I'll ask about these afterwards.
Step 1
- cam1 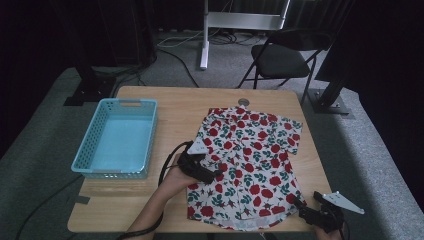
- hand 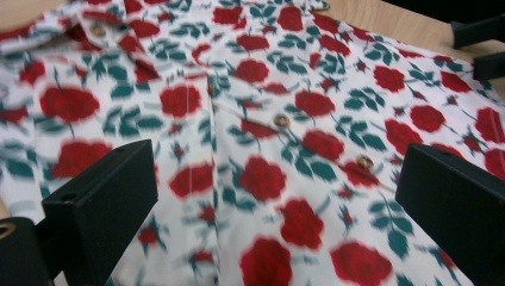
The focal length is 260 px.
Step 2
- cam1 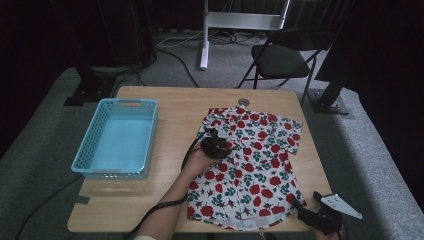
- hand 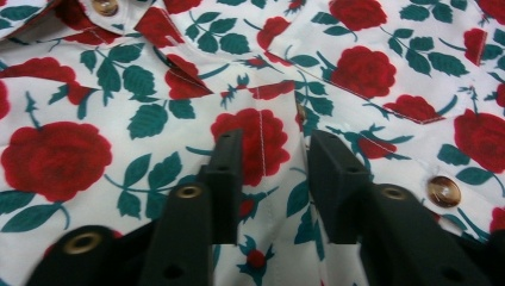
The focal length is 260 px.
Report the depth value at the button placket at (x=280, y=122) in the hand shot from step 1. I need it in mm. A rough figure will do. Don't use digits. one hundred ninety-nine millimetres
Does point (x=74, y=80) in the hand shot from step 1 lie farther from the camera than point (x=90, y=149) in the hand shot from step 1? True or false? true
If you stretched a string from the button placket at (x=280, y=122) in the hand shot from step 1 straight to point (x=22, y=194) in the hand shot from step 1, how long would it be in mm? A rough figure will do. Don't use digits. one hundred sixty-six millimetres
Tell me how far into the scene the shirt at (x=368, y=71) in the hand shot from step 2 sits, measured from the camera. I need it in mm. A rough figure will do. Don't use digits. one hundred thirty-four millimetres
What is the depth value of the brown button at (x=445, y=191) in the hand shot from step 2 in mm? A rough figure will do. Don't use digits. one hundred three millimetres
